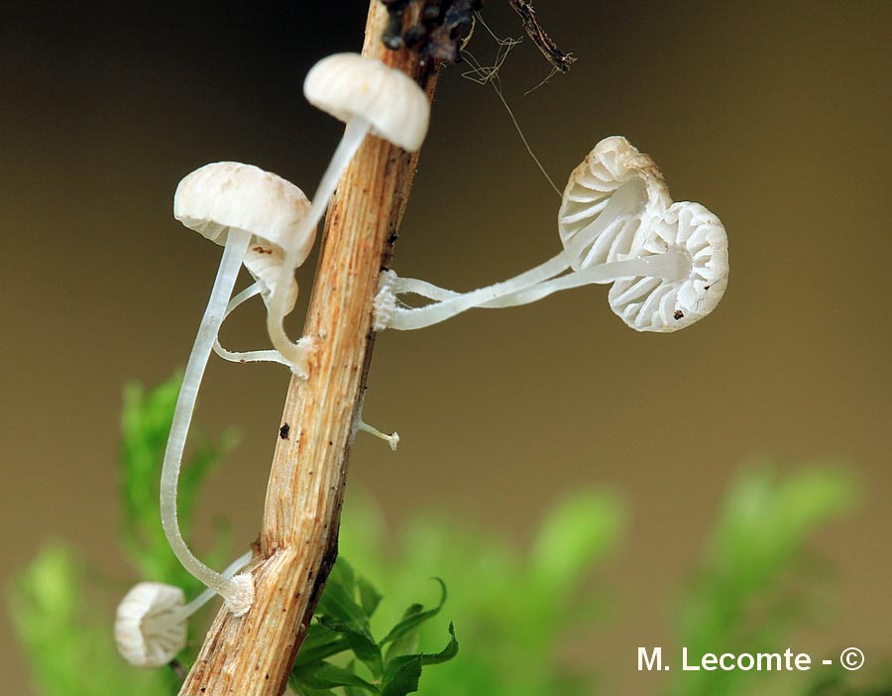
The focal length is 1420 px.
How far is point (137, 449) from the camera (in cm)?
9.8
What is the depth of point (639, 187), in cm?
8.0
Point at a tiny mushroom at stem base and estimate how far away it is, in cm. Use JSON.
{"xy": [159, 620], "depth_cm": 8.3}
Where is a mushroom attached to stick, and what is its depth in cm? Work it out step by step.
Location: (236, 229)
Opposite edges: (188, 570), (244, 166)
Apparent size = sqrt((244 - 188)**2 + (570 - 166)**2) = 408 px
Real size ~ 2.1 cm
Distance from the camera = focal length * real size / apparent size = 1420 * 2.1 / 408 = 7.3 cm
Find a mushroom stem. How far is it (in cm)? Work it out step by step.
Location: (187, 409)
Opposite edges: (187, 570), (232, 228)
Apparent size = sqrt((232 - 187)**2 + (570 - 228)**2) = 345 px
Real size ~ 1.8 cm
Distance from the camera = focal length * real size / apparent size = 1420 * 1.8 / 345 = 7.4 cm
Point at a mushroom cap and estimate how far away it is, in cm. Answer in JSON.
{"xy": [243, 205], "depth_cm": 7.1}
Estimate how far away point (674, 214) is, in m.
0.077
